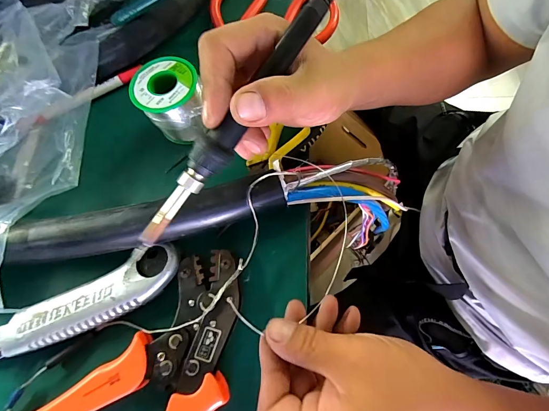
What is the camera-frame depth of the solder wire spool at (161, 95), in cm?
28.4
